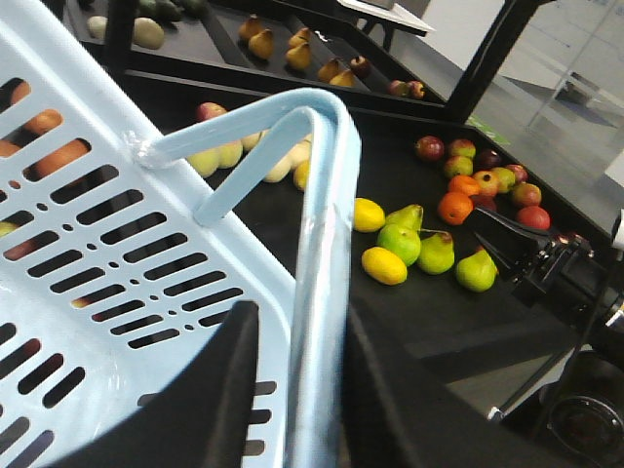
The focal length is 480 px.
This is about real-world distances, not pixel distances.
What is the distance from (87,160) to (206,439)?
0.192 meters

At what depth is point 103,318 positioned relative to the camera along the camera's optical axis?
12.49 inches

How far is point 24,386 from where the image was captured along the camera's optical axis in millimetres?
300

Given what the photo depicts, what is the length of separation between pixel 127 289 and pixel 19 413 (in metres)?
0.090

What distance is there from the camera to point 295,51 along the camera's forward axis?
1.513 meters

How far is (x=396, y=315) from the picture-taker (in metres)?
0.795

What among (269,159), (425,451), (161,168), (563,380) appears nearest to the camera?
(425,451)

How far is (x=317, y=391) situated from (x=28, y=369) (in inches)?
10.13

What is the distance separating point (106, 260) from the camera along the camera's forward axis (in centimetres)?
27.0

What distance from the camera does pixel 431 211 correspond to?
1140 millimetres

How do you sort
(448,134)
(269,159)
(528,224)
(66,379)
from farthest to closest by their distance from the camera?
(448,134), (528,224), (66,379), (269,159)

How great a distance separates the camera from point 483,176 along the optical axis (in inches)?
49.93

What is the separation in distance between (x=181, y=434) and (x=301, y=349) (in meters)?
0.040

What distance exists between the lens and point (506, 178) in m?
1.333

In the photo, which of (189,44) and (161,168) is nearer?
(161,168)

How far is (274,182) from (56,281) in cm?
69.6

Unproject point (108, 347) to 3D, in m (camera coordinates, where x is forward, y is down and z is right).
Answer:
(0.317, 0.087, -0.125)

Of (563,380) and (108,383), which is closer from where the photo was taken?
(108,383)

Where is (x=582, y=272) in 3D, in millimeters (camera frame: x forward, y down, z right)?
(426, 51, 246)

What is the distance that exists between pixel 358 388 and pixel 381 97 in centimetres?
142.1

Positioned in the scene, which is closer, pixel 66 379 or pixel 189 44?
pixel 66 379

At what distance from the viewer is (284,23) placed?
1.894m

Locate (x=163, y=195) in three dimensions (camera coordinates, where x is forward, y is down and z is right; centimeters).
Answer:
(23.6, -0.9, -6.7)
